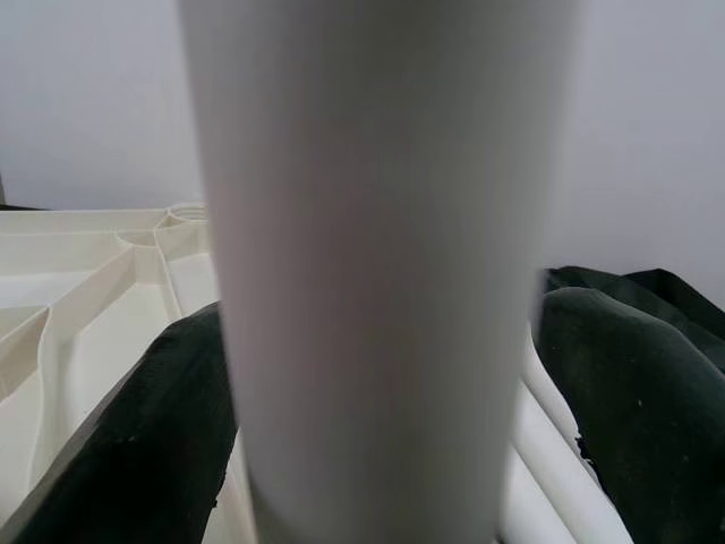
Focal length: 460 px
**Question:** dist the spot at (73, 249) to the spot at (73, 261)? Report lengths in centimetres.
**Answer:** 1.4cm

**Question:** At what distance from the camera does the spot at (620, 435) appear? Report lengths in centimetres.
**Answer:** 6.9cm

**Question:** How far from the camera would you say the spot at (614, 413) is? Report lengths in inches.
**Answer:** 2.7in

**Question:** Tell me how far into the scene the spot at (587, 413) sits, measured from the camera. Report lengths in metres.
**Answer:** 0.077m

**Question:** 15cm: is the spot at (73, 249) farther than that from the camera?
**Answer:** yes

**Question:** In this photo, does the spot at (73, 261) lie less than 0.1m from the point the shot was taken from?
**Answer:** no

